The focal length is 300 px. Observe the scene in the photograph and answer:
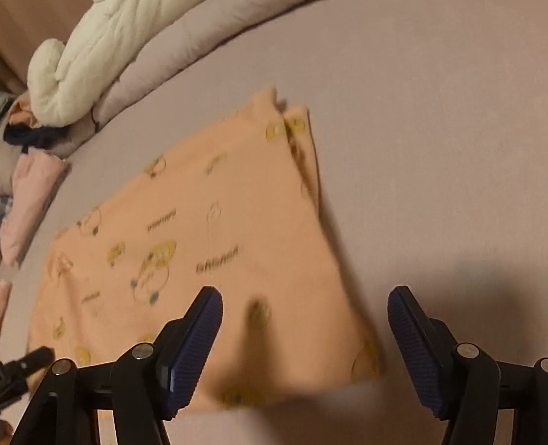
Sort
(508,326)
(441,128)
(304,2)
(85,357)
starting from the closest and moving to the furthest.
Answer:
(508,326) < (441,128) < (85,357) < (304,2)

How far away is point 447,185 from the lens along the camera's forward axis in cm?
14.4

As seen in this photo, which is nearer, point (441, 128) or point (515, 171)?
point (515, 171)

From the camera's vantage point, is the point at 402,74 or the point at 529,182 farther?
the point at 402,74

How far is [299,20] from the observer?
14.18 inches

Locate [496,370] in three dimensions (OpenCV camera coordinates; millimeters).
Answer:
(56, 39, 56)

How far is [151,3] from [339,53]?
450mm

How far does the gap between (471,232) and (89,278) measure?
30.1cm

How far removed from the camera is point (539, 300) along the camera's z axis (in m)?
0.092

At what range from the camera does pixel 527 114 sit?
13.4cm

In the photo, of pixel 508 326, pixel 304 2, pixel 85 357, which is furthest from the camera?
pixel 304 2

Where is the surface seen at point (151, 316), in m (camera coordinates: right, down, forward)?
(-0.081, 0.061, 0.180)

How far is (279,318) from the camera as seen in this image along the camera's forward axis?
14.7cm

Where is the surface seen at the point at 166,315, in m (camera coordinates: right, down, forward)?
(-0.068, 0.058, 0.175)

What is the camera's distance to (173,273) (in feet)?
0.624

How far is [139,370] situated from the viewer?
69 mm

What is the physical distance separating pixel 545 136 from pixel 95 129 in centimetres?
73.5

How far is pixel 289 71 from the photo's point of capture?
28.9 cm

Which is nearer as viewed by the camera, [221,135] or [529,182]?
[529,182]

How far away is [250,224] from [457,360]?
13.5 centimetres

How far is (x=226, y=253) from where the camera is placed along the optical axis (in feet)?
0.584

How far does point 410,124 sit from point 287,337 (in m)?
0.151

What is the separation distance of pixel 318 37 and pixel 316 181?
225mm
